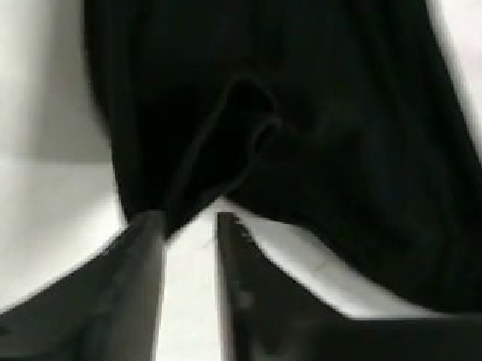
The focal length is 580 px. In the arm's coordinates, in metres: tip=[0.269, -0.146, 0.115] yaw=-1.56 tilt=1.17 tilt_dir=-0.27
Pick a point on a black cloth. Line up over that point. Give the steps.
Black cloth: at (269, 71)
Going straight down, the gripper lands at: (51, 245)
Error right in the image: about 0.107 m
Error up in the image: about 0.094 m
Image right, in the arm's axes = (cos(yaw), sin(yaw)) = (cos(-1.56), sin(-1.56)) = (0.011, -1.000)
Image up, in the arm's axes = (-sin(yaw), cos(yaw)) = (1.000, 0.011)
Move = error right * image right + error up * image up = 0.107 * (0.011, -1.000) + 0.094 * (1.000, 0.011) = (0.095, -0.106) m
Target = tip + move = (0.269, -0.146) + (0.095, -0.106) = (0.364, -0.252) m
Distance to move = sqrt(0.095^2 + (-0.106)^2) = 0.142 m
Already lined up (within 0.02 m)? 0.142 >= 0.02, so no
